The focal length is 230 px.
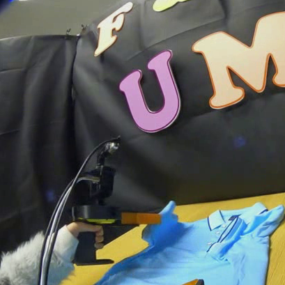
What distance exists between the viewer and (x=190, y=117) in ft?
2.41

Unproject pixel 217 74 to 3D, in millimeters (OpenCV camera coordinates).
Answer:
(211, -247, 648)

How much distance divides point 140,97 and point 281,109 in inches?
20.69

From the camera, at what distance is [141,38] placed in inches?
33.67

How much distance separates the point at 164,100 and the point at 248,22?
41.5cm

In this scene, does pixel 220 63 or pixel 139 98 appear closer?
pixel 220 63

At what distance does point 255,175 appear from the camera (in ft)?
1.97

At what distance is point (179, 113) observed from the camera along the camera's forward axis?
0.76 m

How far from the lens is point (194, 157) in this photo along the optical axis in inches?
29.47

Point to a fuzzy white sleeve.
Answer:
[10,277]

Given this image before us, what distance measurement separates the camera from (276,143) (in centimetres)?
53.9

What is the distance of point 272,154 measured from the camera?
55.4cm

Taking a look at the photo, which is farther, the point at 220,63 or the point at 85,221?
the point at 220,63

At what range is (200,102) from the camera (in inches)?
27.55

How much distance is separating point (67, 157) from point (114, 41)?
24.91 inches

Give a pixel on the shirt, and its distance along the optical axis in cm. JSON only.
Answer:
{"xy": [220, 262], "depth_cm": 31.8}

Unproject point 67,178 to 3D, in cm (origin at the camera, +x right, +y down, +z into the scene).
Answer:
(-38.6, 16.7, 104.7)

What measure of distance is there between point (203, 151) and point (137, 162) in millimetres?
317

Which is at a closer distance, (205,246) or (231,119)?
(205,246)
